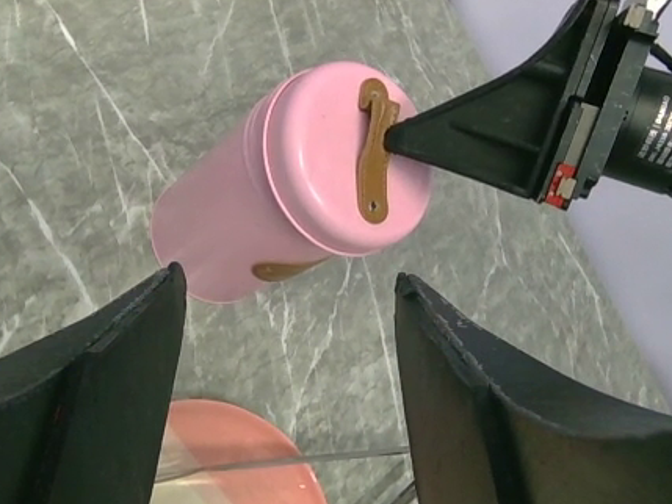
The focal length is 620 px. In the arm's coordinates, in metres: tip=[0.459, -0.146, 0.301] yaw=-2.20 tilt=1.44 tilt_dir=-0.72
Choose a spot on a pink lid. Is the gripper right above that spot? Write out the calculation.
Pink lid: at (317, 122)
Spot straight below the gripper: (23, 442)
Error right in the picture: about 0.067 m
Error up in the picture: about 0.137 m
Picture right, in the arm's axes = (cos(yaw), sin(yaw)) = (cos(-2.20), sin(-2.20)) = (-0.589, -0.808)
Picture up, in the arm's axes = (-sin(yaw), cos(yaw)) = (0.808, -0.589)
Move = error right * picture right + error up * picture up = 0.067 * (-0.589, -0.808) + 0.137 * (0.808, -0.589) = (0.071, -0.135) m
New position = tip + move = (0.459, -0.146) + (0.071, -0.135) = (0.530, -0.281) m
Distance to move = sqrt(0.071^2 + (-0.135)^2) = 0.153 m
Lined up (within 0.02 m)? 0.153 >= 0.02, so no
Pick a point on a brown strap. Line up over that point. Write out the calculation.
Brown strap: at (372, 165)
Spot straight below the gripper: (23, 442)
Error right in the picture: about 0.102 m
Error up in the picture: about 0.124 m
Picture right, in the arm's axes = (cos(yaw), sin(yaw)) = (cos(-2.20), sin(-2.20)) = (-0.589, -0.808)
Picture up, in the arm's axes = (-sin(yaw), cos(yaw)) = (0.808, -0.589)
Move = error right * picture right + error up * picture up = 0.102 * (-0.589, -0.808) + 0.124 * (0.808, -0.589) = (0.040, -0.155) m
New position = tip + move = (0.459, -0.146) + (0.040, -0.155) = (0.499, -0.301) m
Distance to move = sqrt(0.040^2 + (-0.155)^2) = 0.160 m
Lined up before the move (within 0.02 m)? 0.160 >= 0.02, so no
